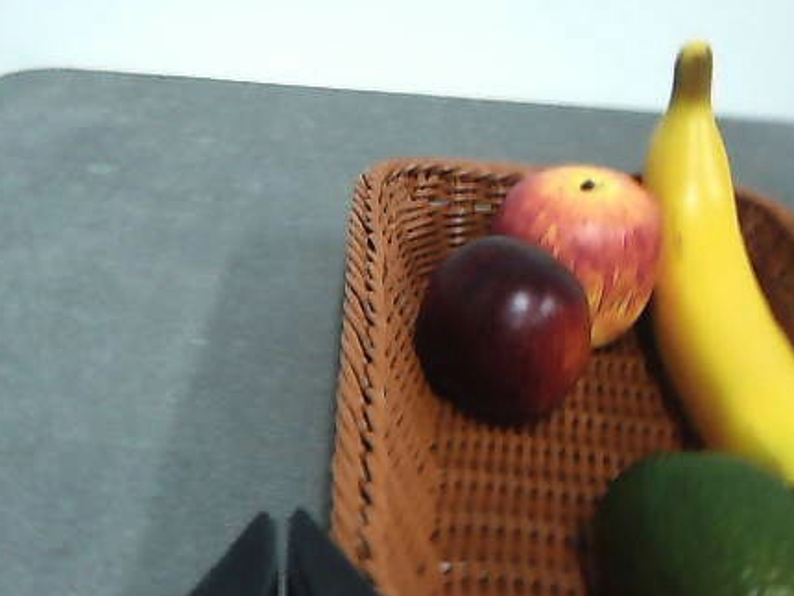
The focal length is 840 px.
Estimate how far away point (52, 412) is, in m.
0.322
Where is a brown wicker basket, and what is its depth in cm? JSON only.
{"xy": [390, 445], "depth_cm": 23.6}
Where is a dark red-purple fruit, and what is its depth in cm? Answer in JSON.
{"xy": [506, 329], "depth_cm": 29.1}
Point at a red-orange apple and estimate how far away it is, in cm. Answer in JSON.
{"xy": [584, 237], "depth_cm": 32.6}
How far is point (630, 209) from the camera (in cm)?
33.3
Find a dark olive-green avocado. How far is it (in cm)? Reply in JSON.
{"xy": [722, 569], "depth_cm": 20.5}
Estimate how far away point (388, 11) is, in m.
0.661
